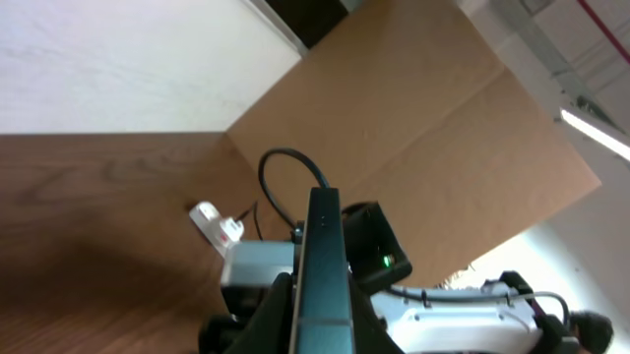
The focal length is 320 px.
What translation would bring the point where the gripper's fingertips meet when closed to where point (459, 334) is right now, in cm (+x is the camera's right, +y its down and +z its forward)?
(14.2, 12.4, 22.1)

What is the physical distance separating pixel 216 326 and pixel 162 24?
459 mm

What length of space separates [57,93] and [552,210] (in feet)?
3.76

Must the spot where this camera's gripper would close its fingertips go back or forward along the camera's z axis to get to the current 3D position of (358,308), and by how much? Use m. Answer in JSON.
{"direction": "back", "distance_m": 0.025}

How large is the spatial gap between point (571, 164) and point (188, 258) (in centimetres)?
99.1

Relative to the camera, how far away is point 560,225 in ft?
10.31

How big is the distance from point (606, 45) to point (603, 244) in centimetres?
184.2

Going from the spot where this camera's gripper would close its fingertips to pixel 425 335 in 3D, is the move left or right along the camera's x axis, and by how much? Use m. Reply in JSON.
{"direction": "right", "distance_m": 0.107}

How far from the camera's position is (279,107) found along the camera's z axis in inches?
40.19

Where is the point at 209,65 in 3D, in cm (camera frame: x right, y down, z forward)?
(-22.5, -23.2, 66.0)

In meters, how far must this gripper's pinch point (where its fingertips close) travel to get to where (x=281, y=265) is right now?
0.05

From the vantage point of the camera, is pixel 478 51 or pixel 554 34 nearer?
pixel 478 51

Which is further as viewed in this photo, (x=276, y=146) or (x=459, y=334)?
(x=276, y=146)

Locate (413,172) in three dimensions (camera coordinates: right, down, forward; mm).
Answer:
(289, -14, 961)

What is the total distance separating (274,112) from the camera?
3.372 ft

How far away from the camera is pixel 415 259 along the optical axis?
39.18 inches

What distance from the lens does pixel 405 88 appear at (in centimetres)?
92.6

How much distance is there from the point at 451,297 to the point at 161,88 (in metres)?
0.60

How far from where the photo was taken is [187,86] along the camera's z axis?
0.67m

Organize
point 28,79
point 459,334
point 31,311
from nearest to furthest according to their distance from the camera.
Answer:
point 459,334, point 31,311, point 28,79

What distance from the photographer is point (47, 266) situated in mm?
378

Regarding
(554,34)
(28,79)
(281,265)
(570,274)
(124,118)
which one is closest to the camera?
(281,265)

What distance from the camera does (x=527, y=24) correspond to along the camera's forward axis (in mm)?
2894

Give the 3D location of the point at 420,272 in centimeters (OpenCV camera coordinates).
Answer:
(32.2, 29.9, 99.7)

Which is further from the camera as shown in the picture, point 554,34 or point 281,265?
point 554,34

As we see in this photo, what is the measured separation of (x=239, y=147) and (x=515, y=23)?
3.08 metres

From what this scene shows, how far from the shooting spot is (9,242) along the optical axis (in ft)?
1.19
